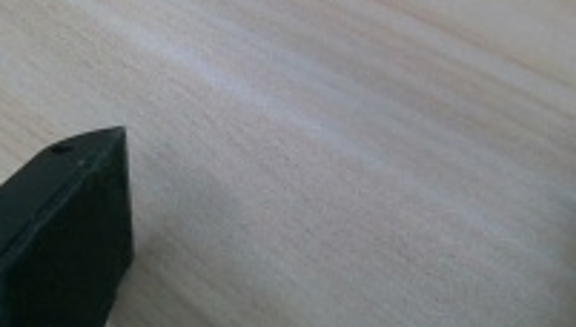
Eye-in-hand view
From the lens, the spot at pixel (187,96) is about 11.9 centimeters away.
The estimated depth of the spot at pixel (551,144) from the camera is 11.2 centimeters.
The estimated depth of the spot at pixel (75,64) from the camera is 12.3 centimeters.
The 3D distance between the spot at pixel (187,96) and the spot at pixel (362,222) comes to 4.1 centimeters.
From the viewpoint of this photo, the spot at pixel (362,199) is 10.9 centimeters away.
